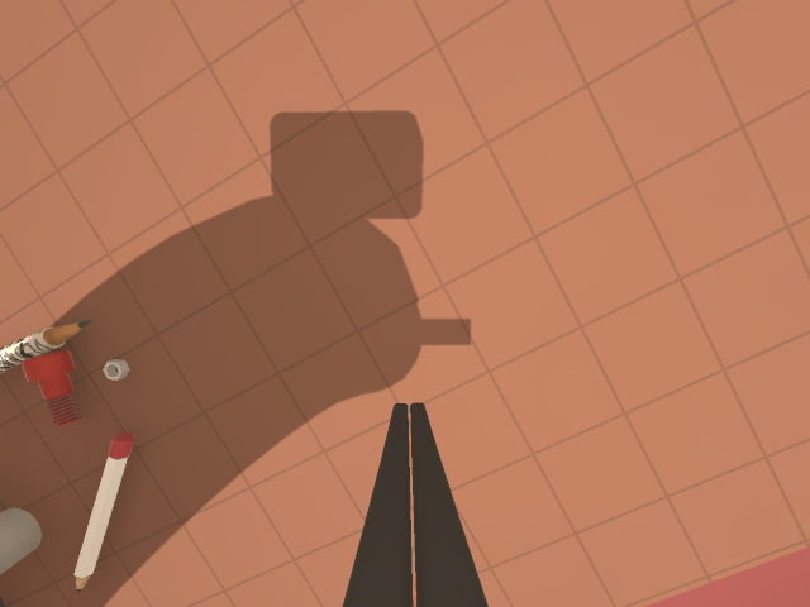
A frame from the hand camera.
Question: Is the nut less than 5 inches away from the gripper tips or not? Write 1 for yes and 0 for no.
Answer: 0

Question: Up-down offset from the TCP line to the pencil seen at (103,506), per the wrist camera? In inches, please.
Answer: down by 3

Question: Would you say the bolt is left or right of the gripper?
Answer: left

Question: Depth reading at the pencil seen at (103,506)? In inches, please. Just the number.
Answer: 8

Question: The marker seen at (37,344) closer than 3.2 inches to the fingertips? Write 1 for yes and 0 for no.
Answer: 0

